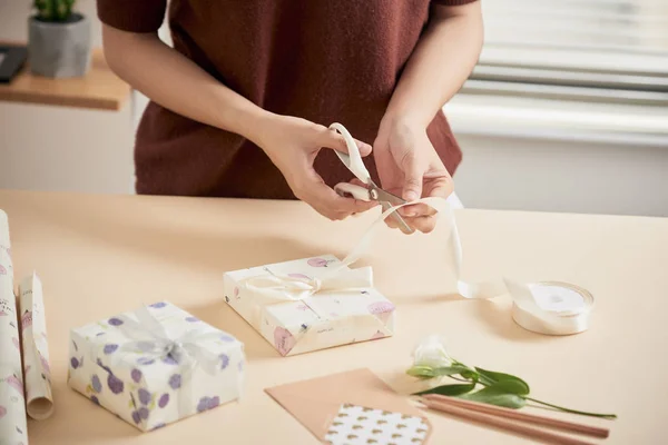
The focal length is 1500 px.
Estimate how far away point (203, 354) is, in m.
1.364
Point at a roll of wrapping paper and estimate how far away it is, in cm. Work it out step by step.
Position in the image: (35, 348)
Endpoints: (32, 273), (40, 419)
Size in the image = √((40 − 32)² + (419 − 273)²) = 146 px
Actual size ≈ 14.0 cm
Depth = focal length × actual size ÷ size in the image = 1500 × 14.0 ÷ 146 = 143.8 cm
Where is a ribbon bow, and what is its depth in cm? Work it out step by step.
Position in the image: (306, 285)
Endpoints: (242, 285), (372, 278)
Size in the image = √((372 − 242)² + (285 − 278)²) = 130 px
Actual size ≈ 13.4 cm
Depth = focal length × actual size ÷ size in the image = 1500 × 13.4 ÷ 130 = 154.6 cm
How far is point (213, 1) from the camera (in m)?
1.877
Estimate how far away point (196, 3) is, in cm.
188.9
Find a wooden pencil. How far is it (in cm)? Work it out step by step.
Position in the image: (522, 416)
Endpoints: (422, 396), (609, 434)
Size in the image = √((609 − 422)² + (434 − 396)²) = 191 px
Actual size ≈ 17.5 cm
Depth = focal length × actual size ÷ size in the image = 1500 × 17.5 ÷ 191 = 137.4 cm
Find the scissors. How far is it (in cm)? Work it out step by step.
Position in the image: (366, 179)
Endpoints: (330, 126), (409, 234)
Size in the image = √((409 − 330)² + (234 − 126)²) = 134 px
Actual size ≈ 14.7 cm
Depth = focal length × actual size ÷ size in the image = 1500 × 14.7 ÷ 134 = 164.6 cm
